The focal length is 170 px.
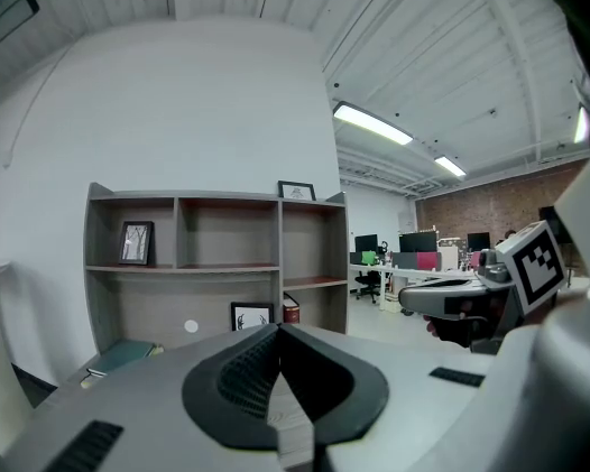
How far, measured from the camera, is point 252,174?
2.043 feet

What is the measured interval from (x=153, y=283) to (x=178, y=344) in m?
0.248

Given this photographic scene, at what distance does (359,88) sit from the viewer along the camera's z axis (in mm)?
1562

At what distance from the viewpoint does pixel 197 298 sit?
513 millimetres

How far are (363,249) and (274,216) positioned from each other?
3.112m

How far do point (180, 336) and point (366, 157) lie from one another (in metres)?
3.569

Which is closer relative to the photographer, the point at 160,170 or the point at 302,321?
the point at 160,170

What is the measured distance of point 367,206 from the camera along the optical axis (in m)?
4.245

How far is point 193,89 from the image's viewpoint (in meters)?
0.544

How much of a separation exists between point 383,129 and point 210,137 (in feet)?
6.477

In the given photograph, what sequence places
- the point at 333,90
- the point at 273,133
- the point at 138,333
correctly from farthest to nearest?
the point at 333,90 → the point at 273,133 → the point at 138,333

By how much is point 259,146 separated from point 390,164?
351.1cm

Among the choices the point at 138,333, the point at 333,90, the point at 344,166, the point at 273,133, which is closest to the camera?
the point at 138,333

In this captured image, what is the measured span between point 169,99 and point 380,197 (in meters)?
4.910

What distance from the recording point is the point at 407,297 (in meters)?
0.180

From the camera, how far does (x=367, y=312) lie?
261.1 centimetres

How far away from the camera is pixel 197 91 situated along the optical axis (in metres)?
0.552

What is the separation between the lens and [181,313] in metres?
0.484

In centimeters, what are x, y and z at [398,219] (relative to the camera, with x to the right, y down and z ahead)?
(301.8, -48.6, 461.7)

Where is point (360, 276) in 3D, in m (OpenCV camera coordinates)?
(1.437, 0.872, 3.583)

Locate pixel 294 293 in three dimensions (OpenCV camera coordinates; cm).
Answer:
(0.0, 22.6, 65.1)

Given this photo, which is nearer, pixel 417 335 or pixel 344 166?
pixel 417 335

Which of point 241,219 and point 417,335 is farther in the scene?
point 417,335
